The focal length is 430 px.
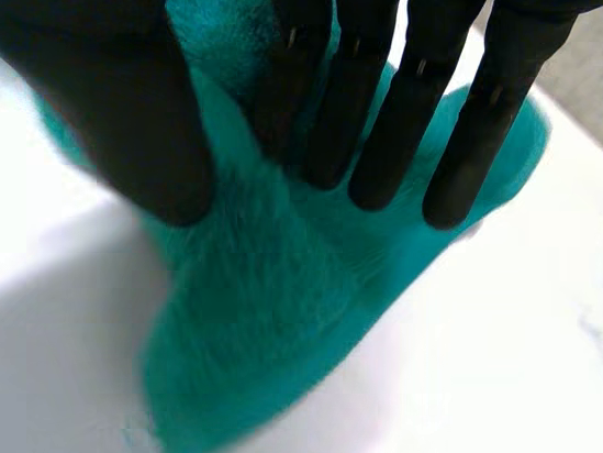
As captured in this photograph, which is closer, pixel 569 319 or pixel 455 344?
pixel 455 344

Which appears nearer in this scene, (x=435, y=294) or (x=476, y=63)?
(x=435, y=294)

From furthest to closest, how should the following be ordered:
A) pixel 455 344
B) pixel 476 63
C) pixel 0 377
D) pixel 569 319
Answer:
pixel 476 63 → pixel 569 319 → pixel 455 344 → pixel 0 377

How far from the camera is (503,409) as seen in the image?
178 millimetres

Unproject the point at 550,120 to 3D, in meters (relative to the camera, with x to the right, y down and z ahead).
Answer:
(0.283, -0.120, 0.487)

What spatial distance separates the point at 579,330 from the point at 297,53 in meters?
0.225

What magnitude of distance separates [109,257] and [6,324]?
3.3 centimetres

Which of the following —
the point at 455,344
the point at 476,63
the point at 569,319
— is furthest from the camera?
the point at 476,63

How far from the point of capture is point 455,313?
7.80 inches

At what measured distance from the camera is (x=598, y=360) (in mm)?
234

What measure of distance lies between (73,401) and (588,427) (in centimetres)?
21.6

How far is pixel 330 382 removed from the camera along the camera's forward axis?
0.146m

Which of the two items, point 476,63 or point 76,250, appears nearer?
point 76,250

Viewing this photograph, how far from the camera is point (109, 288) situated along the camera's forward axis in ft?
0.421

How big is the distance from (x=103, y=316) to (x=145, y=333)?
1.3cm

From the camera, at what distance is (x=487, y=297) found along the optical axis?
0.217 meters

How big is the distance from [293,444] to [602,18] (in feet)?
1.938

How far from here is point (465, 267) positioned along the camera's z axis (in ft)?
0.732

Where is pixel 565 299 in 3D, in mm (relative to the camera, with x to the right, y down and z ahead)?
(157, 44, 254)

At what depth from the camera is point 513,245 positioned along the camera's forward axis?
0.262 m

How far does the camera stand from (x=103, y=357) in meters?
0.116

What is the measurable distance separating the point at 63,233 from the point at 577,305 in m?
0.275

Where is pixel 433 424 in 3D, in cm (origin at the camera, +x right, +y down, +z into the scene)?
(4.8, 7.3, 15.6)
